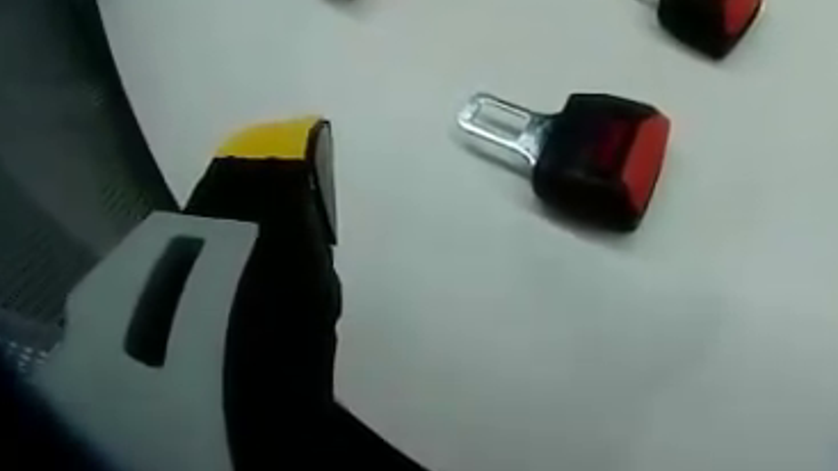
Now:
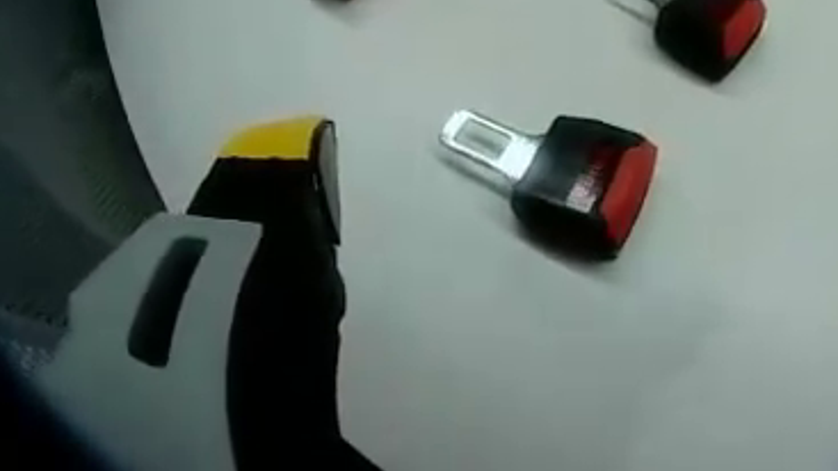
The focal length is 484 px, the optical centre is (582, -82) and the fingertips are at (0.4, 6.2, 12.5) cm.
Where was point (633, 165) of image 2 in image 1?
[649, 137]
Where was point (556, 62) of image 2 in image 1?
[563, 46]
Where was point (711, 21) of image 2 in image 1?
[711, 1]
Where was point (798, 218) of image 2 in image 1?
[807, 187]
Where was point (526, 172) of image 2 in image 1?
[544, 151]
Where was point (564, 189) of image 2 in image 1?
[583, 164]
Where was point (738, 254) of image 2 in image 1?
[753, 223]
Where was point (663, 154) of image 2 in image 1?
[675, 126]
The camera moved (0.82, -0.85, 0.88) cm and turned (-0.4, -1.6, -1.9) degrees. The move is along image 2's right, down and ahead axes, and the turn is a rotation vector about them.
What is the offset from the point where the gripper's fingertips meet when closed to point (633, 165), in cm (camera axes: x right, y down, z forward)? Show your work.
Match in image 1: (649, 137)
Lens distortion: too large to triangulate
Depth ≈ 16.4 cm
Right of the camera ≈ 1.9 cm
Down from the camera ≈ 9.3 cm
From the fingertips = (right, down, depth) - fingertips = (1.9, 9.3, 16.4) - (0.4, 6.2, 12.5) = (1.5, 3.1, 3.9) cm
Between the fingers? no
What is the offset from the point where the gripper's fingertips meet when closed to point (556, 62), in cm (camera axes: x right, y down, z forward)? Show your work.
Match in image 1: (563, 46)
Lens distortion: too large to triangulate
Depth ≈ 23.8 cm
Right of the camera ≈ -1.3 cm
Down from the camera ≈ 7.4 cm
From the fingertips = (right, down, depth) - fingertips = (-1.3, 7.4, 23.8) - (0.4, 6.2, 12.5) = (-1.7, 1.2, 11.3) cm
Between the fingers? no
